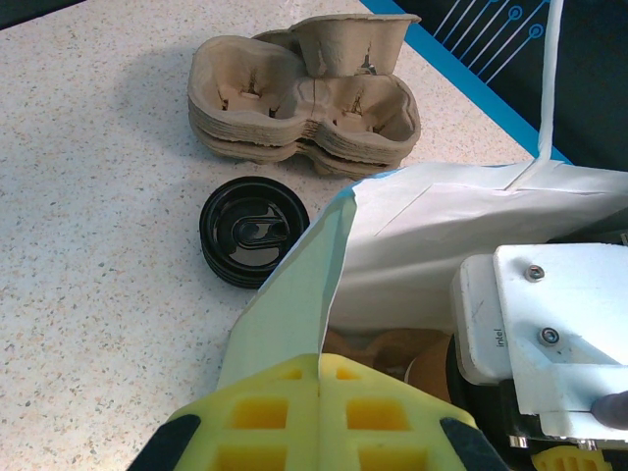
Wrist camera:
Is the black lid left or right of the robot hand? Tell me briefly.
The lateral correction needed for the black lid is to the left.
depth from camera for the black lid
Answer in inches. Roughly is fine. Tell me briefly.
Relative to the camera, the black lid sits at a depth of 13 inches.
